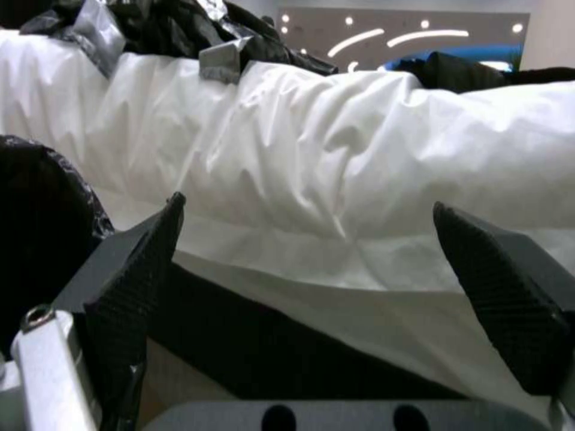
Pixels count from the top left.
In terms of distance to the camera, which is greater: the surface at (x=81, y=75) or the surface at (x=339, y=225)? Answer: It would be the surface at (x=81, y=75).
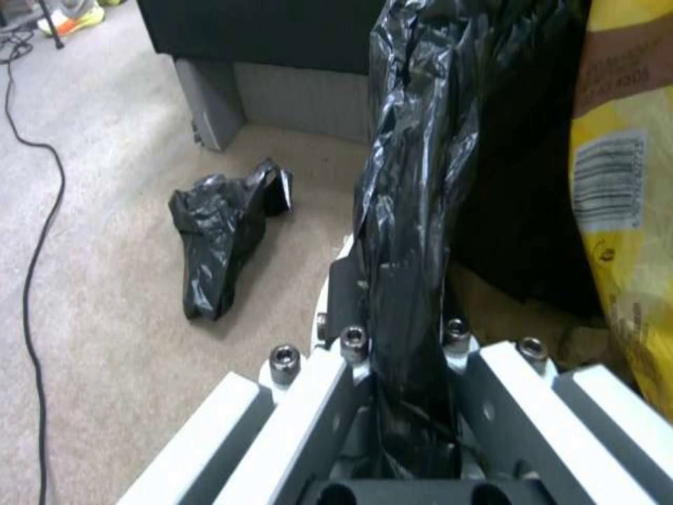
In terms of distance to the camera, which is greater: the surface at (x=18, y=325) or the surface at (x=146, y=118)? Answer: It would be the surface at (x=146, y=118).
